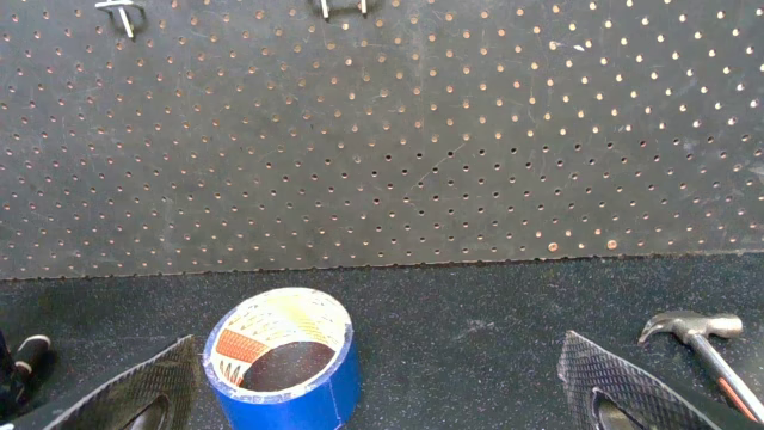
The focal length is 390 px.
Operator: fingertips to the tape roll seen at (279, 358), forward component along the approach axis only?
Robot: About 13.9 centimetres, forward only.
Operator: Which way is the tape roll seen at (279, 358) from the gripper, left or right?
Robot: Hmm, left.
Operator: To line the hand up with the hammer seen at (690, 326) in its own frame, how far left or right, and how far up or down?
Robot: The gripper should go 21.3 centimetres right and 12.0 centimetres down.
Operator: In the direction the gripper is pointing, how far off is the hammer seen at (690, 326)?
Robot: Still 13.3 centimetres.
